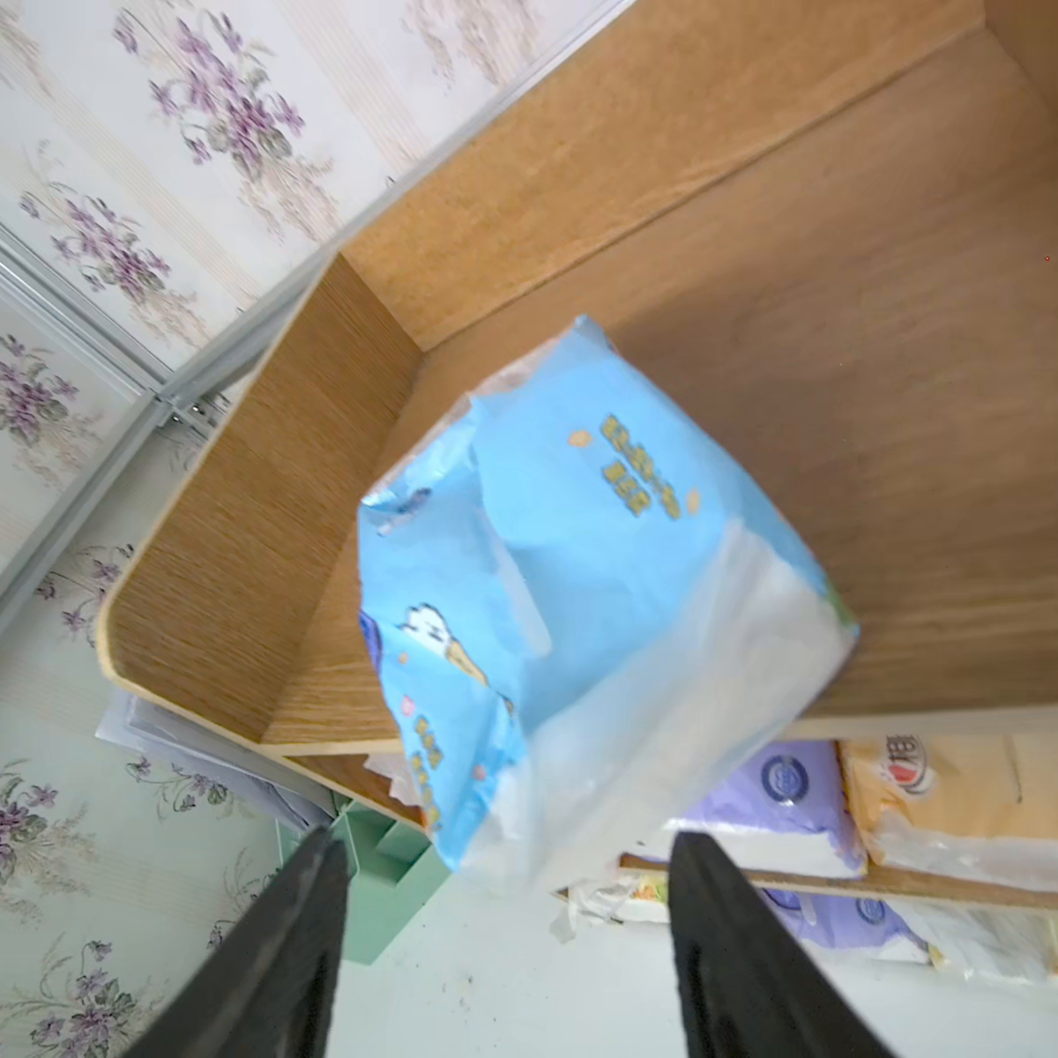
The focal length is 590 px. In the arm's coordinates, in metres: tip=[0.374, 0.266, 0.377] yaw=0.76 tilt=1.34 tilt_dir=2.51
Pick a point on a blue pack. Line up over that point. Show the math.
Blue pack: at (605, 619)
Where the gripper would land: (638, 941)
Error right in the picture ~ 0.022 m (measured parallel to the ground, though from here the point appears left of the landing spot)
Error up in the picture ~ 0.039 m
Picture right, in the arm's axes = (cos(yaw), sin(yaw)) = (cos(0.76), sin(0.76)) = (0.725, 0.689)
Picture up, in the arm's axes = (-sin(yaw), cos(yaw)) = (-0.689, 0.725)
Move = error right * picture right + error up * picture up = 0.022 * (0.725, 0.689) + 0.039 * (-0.689, 0.725) = (-0.011, 0.043) m
New position = tip + move = (0.374, 0.266) + (-0.011, 0.043) = (0.363, 0.309) m
Length of the move = sqrt((-0.011)**2 + 0.043**2) = 0.044 m
Lined up before the move (within 0.02 m)? 0.044 >= 0.02, so no
